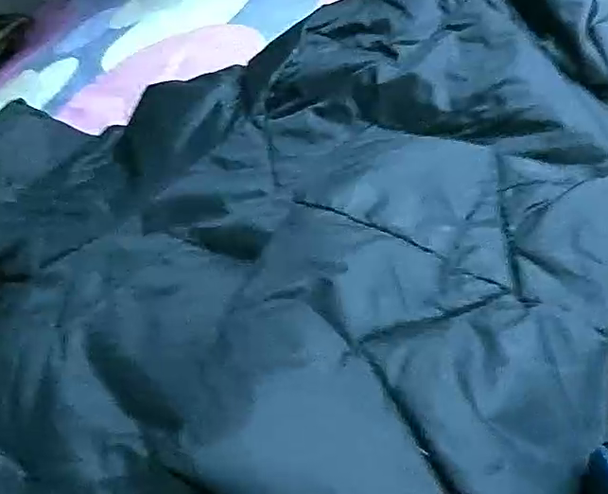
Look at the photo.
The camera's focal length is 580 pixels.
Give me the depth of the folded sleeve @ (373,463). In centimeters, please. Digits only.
9.8

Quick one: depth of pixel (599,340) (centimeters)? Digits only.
10.9

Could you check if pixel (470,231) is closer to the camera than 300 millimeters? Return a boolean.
true

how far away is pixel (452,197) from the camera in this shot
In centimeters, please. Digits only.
15.0

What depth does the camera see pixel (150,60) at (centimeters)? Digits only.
37.8

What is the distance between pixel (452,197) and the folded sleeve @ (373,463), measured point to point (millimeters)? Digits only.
79

